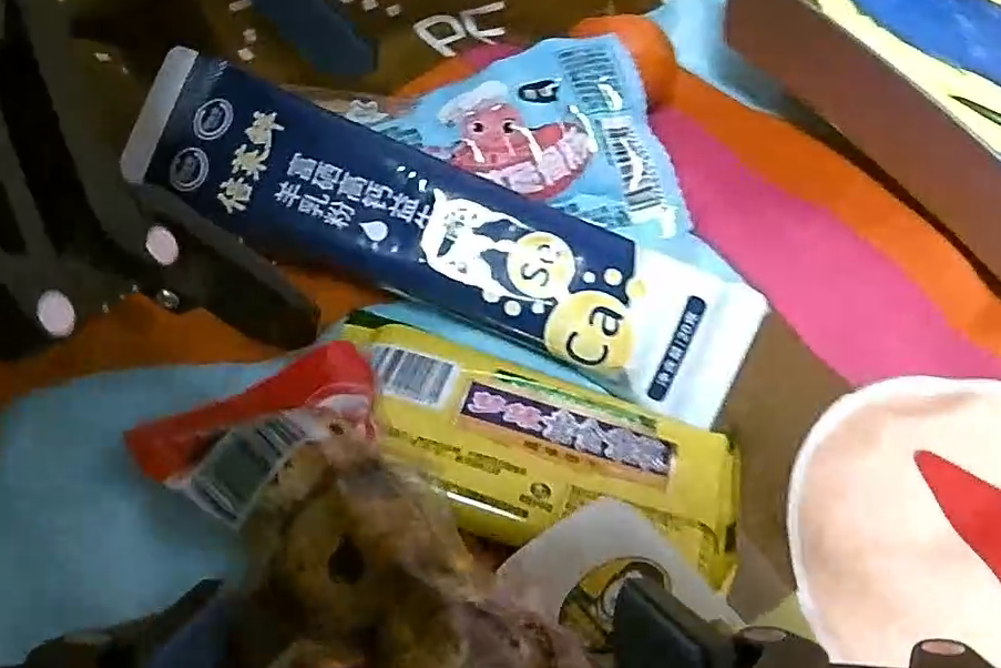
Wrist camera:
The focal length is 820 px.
[INFO] the glossy blue packet located at (306, 183) real width: 3.6 centimetres
